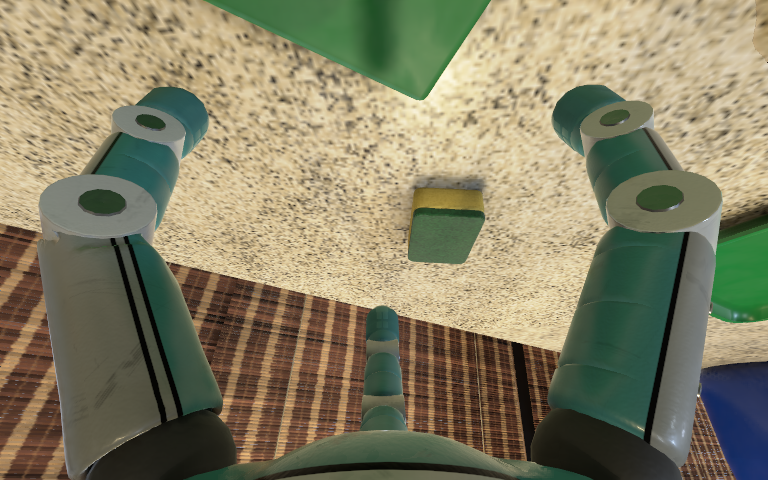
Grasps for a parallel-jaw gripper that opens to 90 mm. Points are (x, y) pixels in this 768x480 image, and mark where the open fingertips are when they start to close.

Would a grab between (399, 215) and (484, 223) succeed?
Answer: Yes

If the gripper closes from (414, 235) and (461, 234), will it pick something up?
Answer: No

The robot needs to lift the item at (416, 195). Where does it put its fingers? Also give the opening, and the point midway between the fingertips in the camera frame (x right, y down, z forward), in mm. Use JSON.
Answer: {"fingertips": [[399, 218], [486, 217]], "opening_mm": 88, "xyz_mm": [60, -22, 331]}

